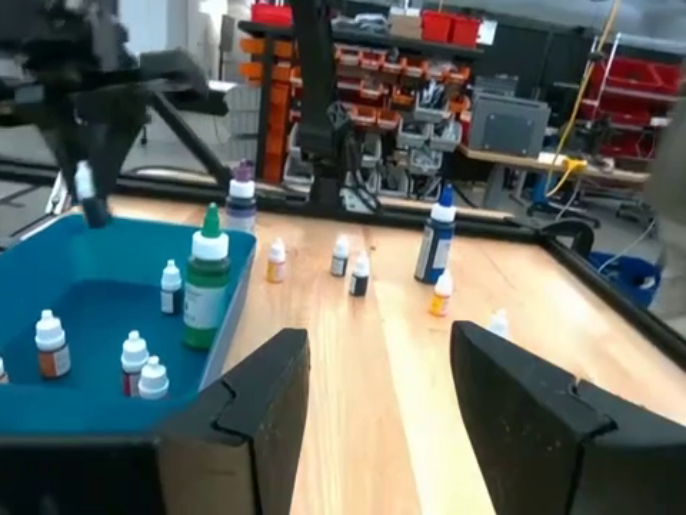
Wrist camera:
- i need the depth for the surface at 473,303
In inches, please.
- roughly 20.8 inches
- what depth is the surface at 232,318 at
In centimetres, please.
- roughly 35.0 centimetres
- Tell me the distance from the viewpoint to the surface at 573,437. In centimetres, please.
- roughly 6.1 centimetres
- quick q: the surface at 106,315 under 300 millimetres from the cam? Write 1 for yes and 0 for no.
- 0
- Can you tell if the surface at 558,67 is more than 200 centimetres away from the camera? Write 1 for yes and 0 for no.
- 1
